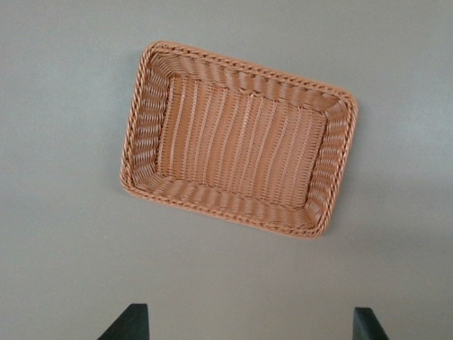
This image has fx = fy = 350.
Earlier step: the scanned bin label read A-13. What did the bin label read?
A-13
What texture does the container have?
Woven, like wicker
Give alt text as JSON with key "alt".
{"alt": "An empty rectangular wicker basket on a plain surface, seen from above, with two dark gripper tips at the bottom edge."}
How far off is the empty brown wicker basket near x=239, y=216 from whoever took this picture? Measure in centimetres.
56.8
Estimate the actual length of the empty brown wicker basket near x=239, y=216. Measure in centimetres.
34.5
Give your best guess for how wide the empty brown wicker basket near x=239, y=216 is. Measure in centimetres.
24.4
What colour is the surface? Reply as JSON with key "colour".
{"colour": "grey"}
